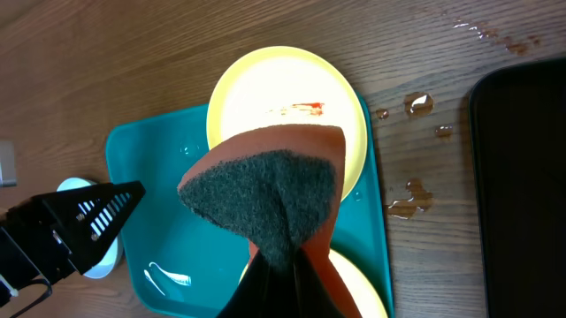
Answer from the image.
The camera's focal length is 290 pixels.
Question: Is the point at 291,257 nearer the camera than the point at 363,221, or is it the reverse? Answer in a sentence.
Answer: The point at 291,257 is nearer the lens.

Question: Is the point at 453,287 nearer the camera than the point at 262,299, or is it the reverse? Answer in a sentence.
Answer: The point at 262,299 is nearer the lens.

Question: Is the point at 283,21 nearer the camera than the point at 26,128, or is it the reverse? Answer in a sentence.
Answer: The point at 283,21 is nearer the lens.

